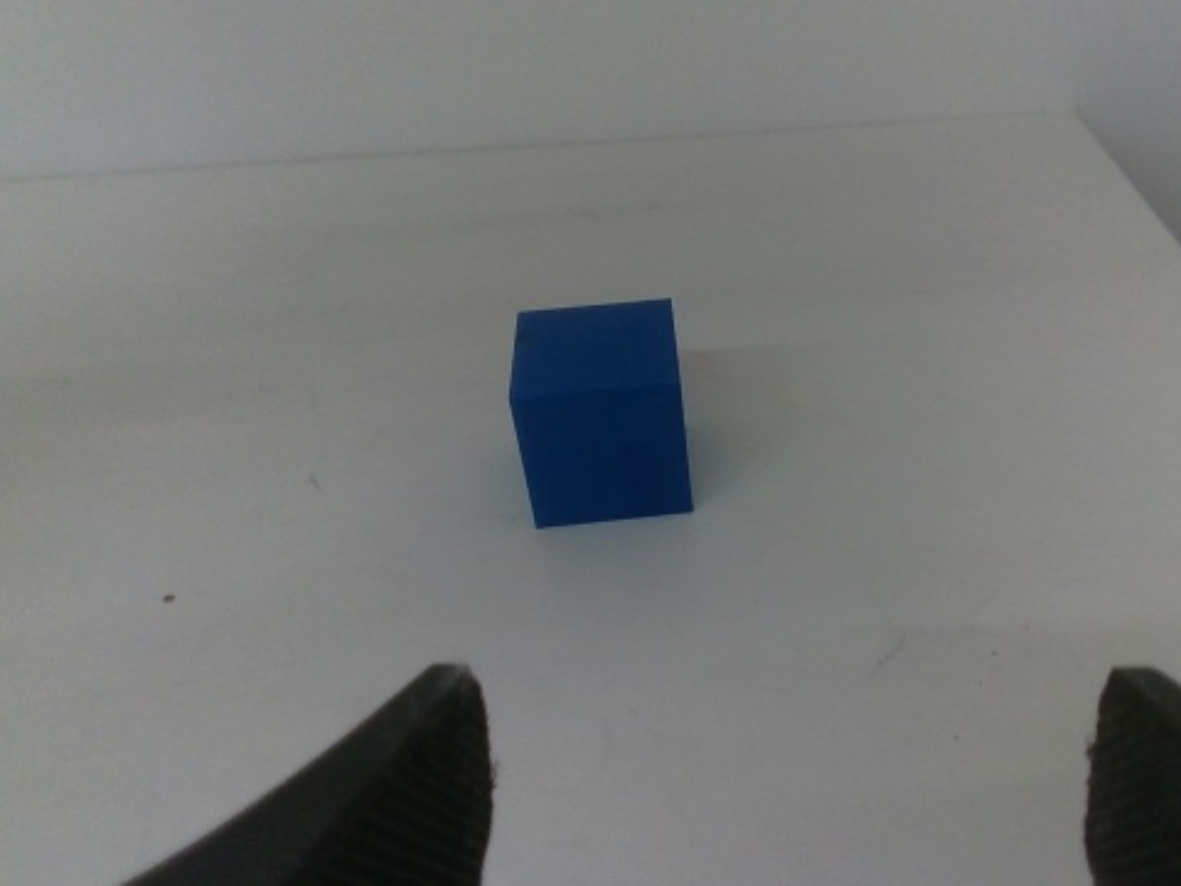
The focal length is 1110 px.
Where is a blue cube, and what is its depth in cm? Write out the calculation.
Position in the image: (594, 380)
Edge pixels: (586, 307), (608, 518)
Apparent size = sqrt((608 - 586)^2 + (518 - 307)^2) = 212 px
Actual size: about 6.8 cm
Distance from the camera = focal length * actual size / apparent size = 1110 * 6.8 / 212 = 35.6 cm
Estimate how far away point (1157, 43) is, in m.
0.602
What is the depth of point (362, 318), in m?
0.472
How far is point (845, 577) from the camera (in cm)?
32.9
